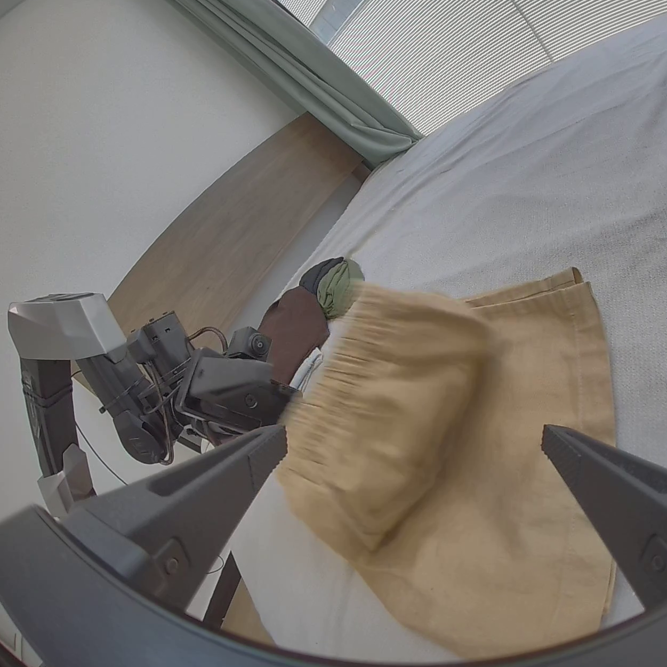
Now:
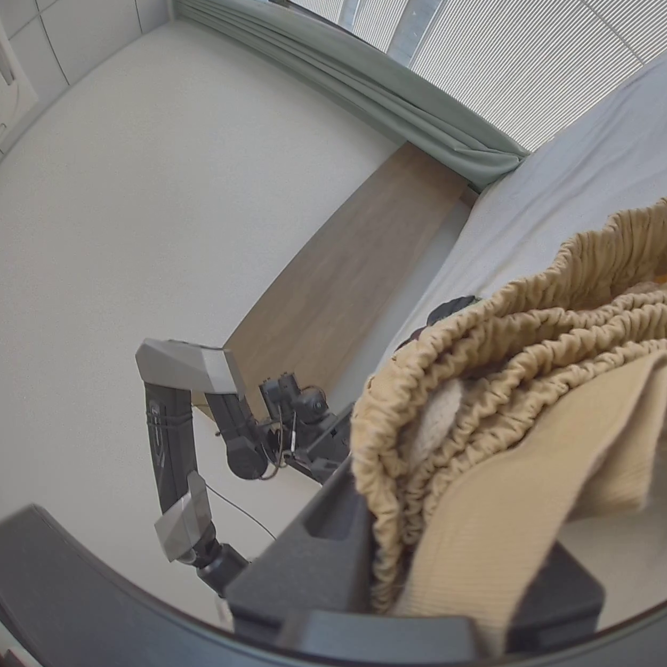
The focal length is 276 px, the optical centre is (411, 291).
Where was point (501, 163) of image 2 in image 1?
[395, 144]
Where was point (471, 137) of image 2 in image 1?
[369, 115]
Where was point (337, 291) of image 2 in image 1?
[218, 256]
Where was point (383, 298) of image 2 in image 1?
[264, 265]
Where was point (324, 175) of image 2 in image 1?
[218, 136]
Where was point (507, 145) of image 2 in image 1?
[402, 126]
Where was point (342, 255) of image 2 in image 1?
[226, 219]
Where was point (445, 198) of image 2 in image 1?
[337, 171]
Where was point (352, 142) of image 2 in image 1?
[251, 106]
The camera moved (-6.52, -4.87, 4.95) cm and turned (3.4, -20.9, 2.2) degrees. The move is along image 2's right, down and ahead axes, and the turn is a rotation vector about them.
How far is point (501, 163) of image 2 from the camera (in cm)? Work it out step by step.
Match in image 1: (395, 144)
Lens distortion: too large to triangulate
Depth: about 114.3 cm
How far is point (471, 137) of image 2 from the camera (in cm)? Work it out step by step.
Match in image 1: (369, 115)
Lens distortion: too large to triangulate
Depth: about 114.2 cm
